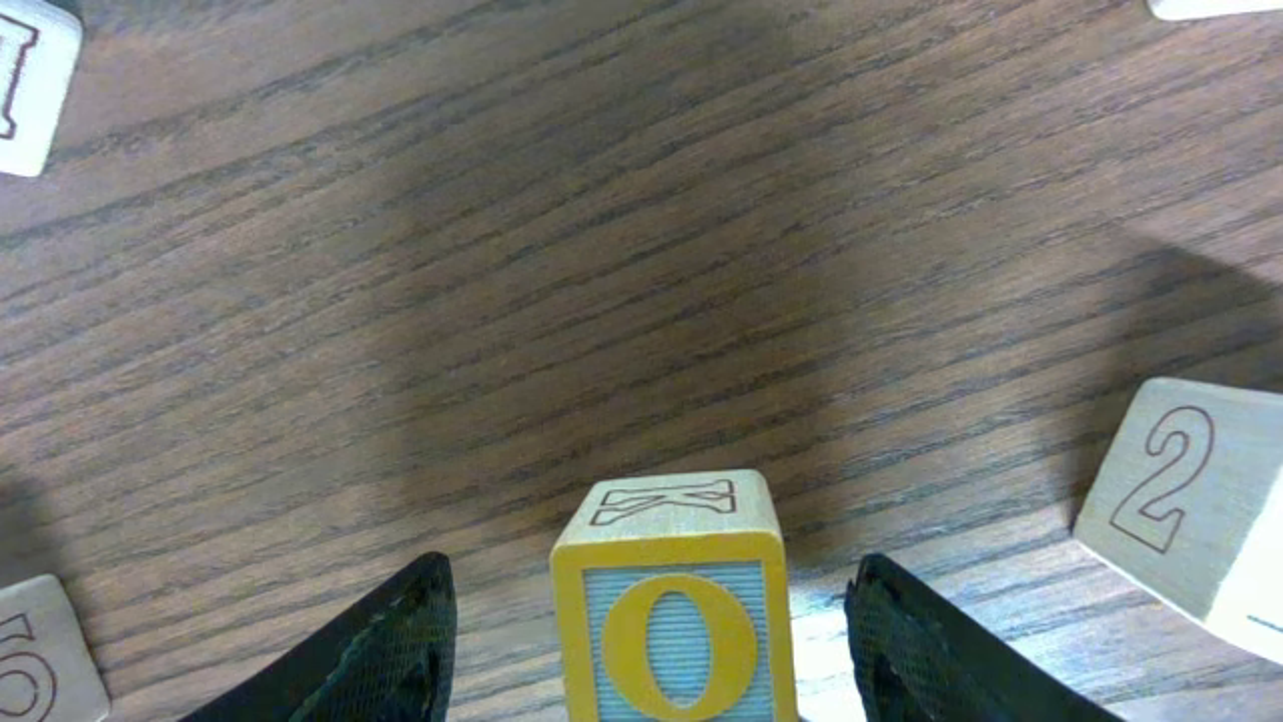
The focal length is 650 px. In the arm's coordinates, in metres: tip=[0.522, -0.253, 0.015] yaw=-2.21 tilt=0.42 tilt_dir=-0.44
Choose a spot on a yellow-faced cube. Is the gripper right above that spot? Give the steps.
Yellow-faced cube: pixel (670, 578)
Going straight down, the gripper lands at: (639, 592)
Error right in the image ≈ 0.005 m
Error up in the image ≈ 0.008 m
Image right, in the arm's axes = (cos(yaw), sin(yaw)) = (cos(-2.21), sin(-2.21)) = (-0.597, -0.803)
Image up, in the arm's axes = (-sin(yaw), cos(yaw)) = (0.803, -0.597)
Move = error right × image right + error up × image up = 0.005 × (-0.597, -0.803) + 0.008 × (0.803, -0.597) = (0.003, -0.009) m
Target = tip + move = (0.522, -0.253) + (0.003, -0.009) = (0.525, -0.262) m
Length of the move = √(0.003² + (-0.009)²) = 0.009 m
Lined up (within 0.02 m)? 0.009 < 0.02, so yes
